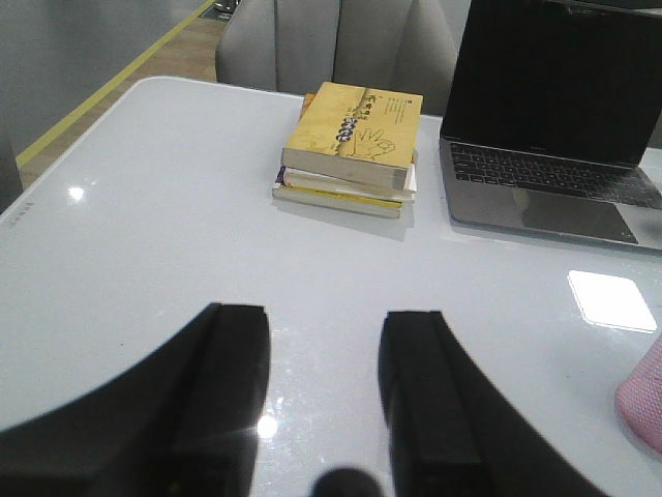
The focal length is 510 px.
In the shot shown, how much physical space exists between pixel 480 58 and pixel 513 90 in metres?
0.068

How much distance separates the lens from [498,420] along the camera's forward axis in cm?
7.8

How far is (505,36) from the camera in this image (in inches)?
27.35

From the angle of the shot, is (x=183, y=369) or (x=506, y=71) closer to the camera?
(x=183, y=369)

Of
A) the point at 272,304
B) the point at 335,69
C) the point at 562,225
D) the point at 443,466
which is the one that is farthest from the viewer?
the point at 335,69

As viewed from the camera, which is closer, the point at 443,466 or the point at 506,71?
the point at 443,466

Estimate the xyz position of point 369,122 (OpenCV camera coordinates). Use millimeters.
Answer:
(48, -131, 647)

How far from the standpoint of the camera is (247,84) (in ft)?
3.331

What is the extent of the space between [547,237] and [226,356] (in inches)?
22.83

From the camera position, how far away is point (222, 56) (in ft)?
3.169

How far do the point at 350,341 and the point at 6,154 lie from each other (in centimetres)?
56.6

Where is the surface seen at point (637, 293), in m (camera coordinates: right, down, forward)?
(0.325, 0.072, 0.544)

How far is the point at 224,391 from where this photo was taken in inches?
3.34

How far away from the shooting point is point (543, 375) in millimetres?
444

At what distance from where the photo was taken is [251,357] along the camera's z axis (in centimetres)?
9.5

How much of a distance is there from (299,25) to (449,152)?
1.618 feet

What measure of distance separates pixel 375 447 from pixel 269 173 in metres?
0.375

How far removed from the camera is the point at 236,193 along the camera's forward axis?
0.605m

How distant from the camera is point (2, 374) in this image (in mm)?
385

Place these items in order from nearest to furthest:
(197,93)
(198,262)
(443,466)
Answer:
(443,466)
(198,262)
(197,93)

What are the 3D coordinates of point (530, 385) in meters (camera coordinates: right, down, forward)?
(0.168, 0.136, 0.433)

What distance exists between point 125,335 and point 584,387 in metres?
0.392

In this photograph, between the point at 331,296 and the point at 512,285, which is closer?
the point at 331,296
